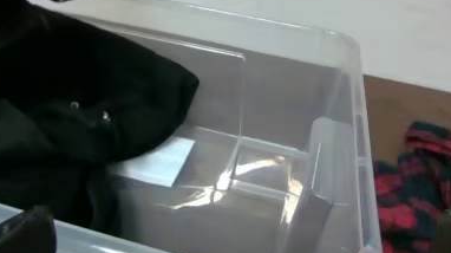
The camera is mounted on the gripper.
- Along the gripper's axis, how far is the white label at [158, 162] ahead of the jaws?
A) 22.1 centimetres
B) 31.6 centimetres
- A)
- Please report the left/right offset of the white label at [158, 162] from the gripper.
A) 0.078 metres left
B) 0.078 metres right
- A)
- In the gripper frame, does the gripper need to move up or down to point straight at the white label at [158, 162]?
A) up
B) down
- B)
